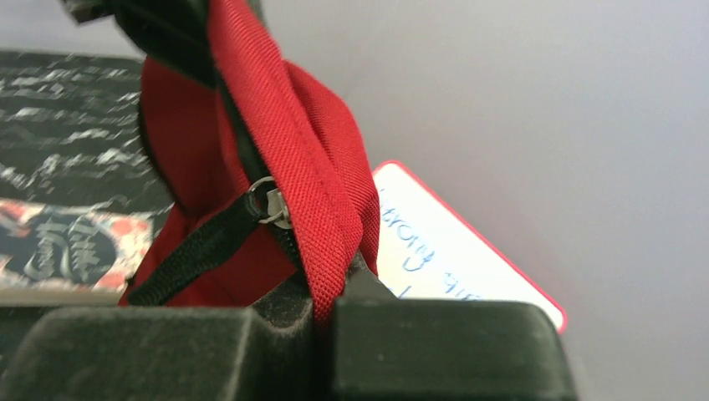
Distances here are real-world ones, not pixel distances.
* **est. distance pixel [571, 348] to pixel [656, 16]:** 53.3 cm
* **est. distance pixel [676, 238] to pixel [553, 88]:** 28.3 cm
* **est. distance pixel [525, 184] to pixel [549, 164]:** 4.8 cm
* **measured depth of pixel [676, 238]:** 52.2 cm
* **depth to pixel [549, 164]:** 59.0 cm
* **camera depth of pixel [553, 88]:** 56.3 cm
